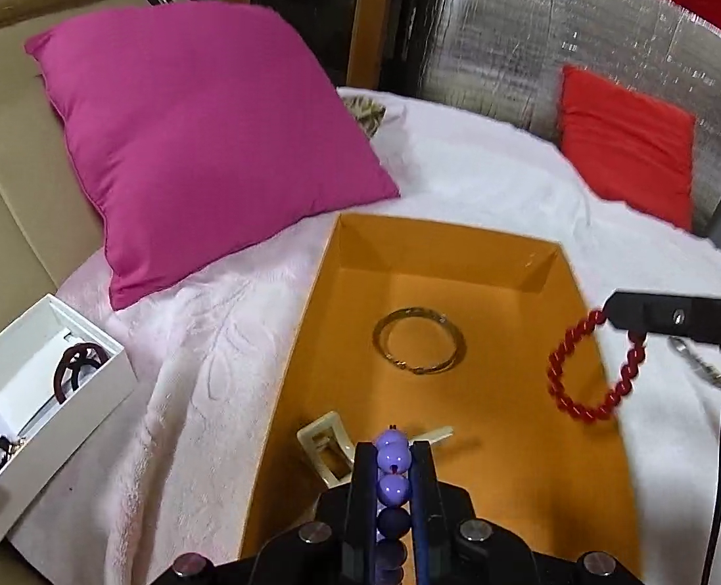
1. Please tell me the depth of the white bedspread near [518, 188] as seen from the camera. No need to be exact.
23 inches
2. Depth of the spot at pixel [685, 209] from the viewer? No need to be exact.
30 inches
3. Which is closest to the camera between the open orange cardboard box near [325, 359] and the red cushion near [626, 142]?
the open orange cardboard box
4. What is the direct line distance between the open orange cardboard box near [325, 359] and the red cushion near [626, 142]? No need to be exact.
37 inches
5. Compared with the spot at pixel [610, 56], is the spot at pixel [221, 274] farther from the camera?
no
6. Which object has the greater depth, the magenta cushion near [202, 142] or the spot at pixel [123, 388]?
the magenta cushion near [202, 142]
7. Ranking the spot at pixel [195, 379] and the spot at pixel [578, 99] by distance from the camera, which comes out farther?
the spot at pixel [578, 99]
